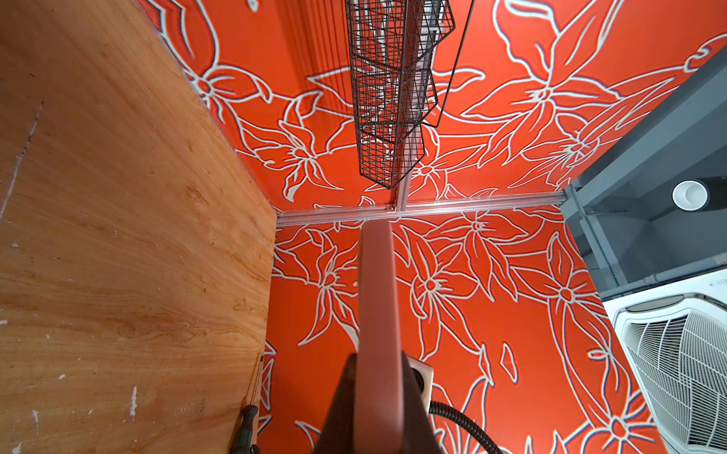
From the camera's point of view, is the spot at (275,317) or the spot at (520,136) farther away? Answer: the spot at (275,317)
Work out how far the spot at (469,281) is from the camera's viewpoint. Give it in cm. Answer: about 79.5 cm
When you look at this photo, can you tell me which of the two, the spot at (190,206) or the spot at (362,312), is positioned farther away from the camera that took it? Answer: the spot at (190,206)
